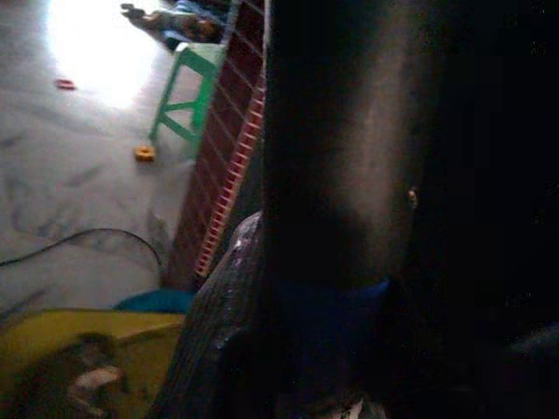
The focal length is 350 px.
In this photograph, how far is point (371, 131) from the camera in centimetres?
5.4

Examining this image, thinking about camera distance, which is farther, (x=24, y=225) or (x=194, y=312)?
(x=24, y=225)

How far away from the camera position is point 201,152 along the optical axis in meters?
0.73

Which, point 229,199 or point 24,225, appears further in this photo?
point 24,225

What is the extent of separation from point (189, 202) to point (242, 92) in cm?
32.0

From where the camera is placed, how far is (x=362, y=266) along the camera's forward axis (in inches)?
2.39

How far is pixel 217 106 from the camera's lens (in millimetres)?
658

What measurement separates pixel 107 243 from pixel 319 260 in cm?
110.1

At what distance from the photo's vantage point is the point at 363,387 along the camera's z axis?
0.07m

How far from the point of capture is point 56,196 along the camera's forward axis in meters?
1.09

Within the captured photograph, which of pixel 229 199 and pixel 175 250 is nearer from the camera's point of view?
pixel 229 199

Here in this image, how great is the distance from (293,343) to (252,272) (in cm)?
1.6

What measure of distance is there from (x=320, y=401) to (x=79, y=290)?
3.269ft

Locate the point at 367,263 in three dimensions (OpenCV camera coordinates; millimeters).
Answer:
(15, 10, 61)

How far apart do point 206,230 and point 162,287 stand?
1.215 feet

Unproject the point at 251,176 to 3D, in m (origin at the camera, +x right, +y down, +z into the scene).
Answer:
(-0.047, -0.049, 0.622)

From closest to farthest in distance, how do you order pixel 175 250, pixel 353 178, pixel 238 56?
pixel 353 178 < pixel 238 56 < pixel 175 250

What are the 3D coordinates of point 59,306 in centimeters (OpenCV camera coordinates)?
(-53.5, 25.1, 87.2)

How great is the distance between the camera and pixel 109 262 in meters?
0.99

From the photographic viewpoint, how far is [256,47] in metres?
0.56

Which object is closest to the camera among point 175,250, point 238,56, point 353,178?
point 353,178

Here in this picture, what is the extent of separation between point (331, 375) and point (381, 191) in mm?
40

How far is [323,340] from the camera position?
67 mm
